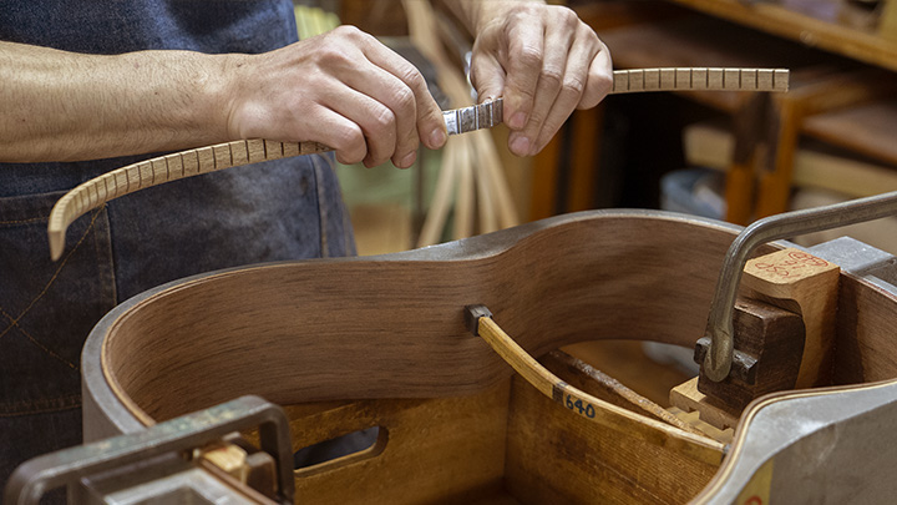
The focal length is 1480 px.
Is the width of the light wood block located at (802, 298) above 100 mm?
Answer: Nope
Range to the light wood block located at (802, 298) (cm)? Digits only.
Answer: 105.1
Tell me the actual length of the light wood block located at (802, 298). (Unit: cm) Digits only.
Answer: 10.0
